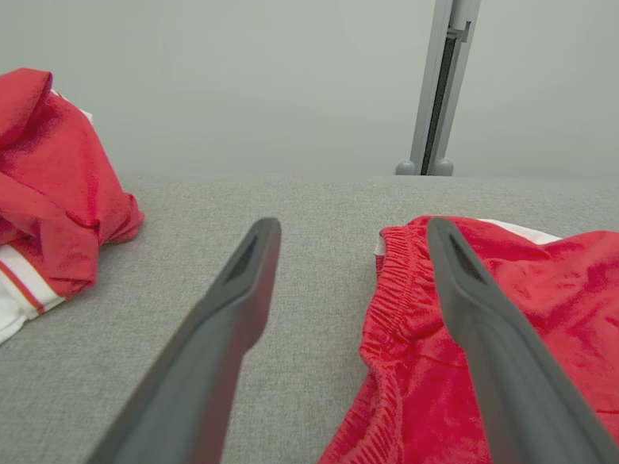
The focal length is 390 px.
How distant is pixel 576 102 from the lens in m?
0.685

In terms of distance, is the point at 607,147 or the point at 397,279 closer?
the point at 397,279

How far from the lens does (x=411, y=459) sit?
0.153 metres

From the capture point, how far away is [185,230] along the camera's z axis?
324 millimetres

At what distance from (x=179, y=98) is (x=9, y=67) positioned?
0.256 m

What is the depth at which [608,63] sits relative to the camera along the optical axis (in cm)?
64.3

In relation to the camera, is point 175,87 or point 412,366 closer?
point 412,366

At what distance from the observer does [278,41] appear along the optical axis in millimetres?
638

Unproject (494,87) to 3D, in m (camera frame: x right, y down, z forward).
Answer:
(0.346, -0.272, 0.679)

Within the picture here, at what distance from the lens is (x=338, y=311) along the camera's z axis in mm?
243

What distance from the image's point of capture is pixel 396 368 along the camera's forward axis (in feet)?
0.565

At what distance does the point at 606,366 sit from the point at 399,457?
0.395 ft

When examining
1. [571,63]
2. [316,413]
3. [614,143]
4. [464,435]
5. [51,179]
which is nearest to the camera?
[464,435]

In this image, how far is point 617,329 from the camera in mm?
195

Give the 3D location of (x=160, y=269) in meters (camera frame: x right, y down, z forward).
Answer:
(-0.100, 0.026, 0.282)

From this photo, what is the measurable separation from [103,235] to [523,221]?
1.111 ft

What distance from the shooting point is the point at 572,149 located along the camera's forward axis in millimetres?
736

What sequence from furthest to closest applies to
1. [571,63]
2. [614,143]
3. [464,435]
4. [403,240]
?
[614,143]
[571,63]
[403,240]
[464,435]

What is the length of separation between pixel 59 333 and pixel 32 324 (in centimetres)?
2.0

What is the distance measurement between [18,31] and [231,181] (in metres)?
0.496

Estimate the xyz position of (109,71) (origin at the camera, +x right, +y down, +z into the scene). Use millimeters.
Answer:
(-319, -258, 665)

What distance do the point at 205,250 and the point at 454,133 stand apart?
0.599 meters

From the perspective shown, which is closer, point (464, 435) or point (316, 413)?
point (464, 435)
